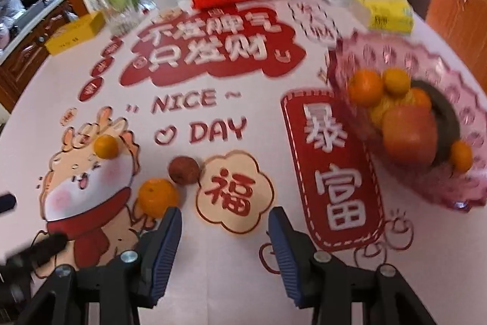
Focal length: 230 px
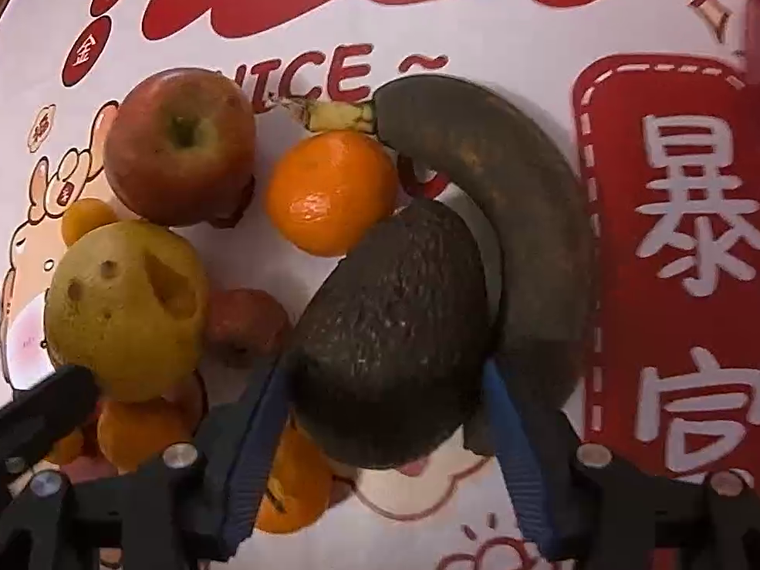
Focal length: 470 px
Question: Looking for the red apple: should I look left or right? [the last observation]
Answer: left

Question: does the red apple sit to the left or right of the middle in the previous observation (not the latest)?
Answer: right

